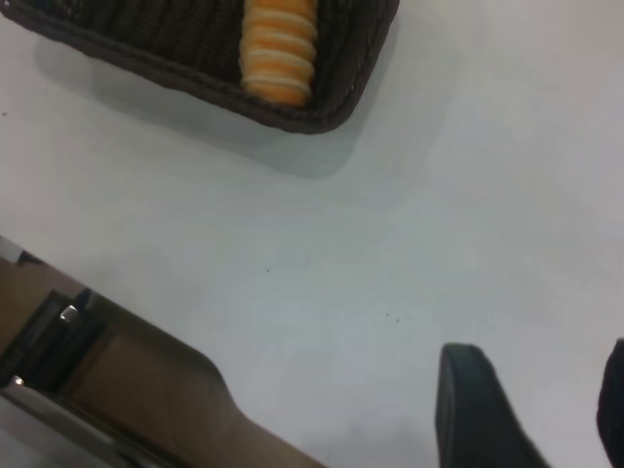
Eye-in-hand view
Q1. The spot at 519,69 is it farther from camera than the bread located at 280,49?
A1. Yes

